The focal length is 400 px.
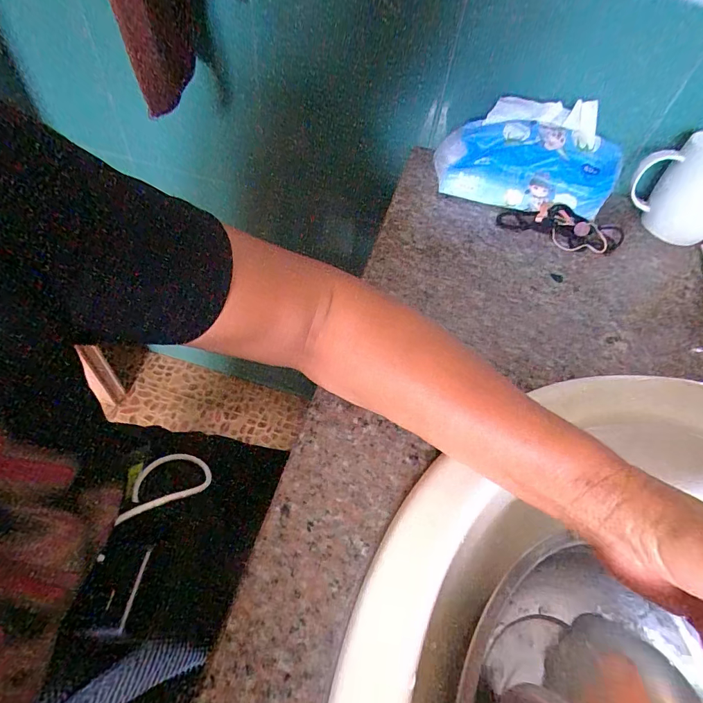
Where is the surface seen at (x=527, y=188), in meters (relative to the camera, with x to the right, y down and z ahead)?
(0.203, -0.187, 0.466)

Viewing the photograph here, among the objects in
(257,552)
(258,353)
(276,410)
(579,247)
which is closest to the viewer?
(257,552)

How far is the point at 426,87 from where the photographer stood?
483 mm

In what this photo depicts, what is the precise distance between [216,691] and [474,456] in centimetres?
18.4

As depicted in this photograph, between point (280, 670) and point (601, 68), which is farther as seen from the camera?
point (601, 68)

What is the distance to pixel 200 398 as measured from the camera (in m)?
1.153

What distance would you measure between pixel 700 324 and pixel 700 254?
0.136 m

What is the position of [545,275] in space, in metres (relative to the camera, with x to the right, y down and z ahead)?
(0.201, -0.079, 0.420)

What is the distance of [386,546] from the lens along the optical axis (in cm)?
24.8

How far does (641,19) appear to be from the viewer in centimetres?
42.0

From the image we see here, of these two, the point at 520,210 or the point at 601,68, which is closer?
the point at 520,210

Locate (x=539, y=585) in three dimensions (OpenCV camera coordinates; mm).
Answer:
(149, 185, 321)

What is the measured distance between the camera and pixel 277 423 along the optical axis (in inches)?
45.07

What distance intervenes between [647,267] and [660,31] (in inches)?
9.22

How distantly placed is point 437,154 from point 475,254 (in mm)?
158

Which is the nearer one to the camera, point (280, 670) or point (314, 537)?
point (280, 670)

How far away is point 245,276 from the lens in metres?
0.255

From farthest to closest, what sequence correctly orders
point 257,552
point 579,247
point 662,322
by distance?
point 579,247
point 662,322
point 257,552

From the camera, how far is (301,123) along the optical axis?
0.390 m

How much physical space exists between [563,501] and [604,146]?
1.345ft

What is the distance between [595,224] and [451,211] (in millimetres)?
163

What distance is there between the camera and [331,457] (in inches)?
11.25

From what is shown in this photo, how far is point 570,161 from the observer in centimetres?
44.9
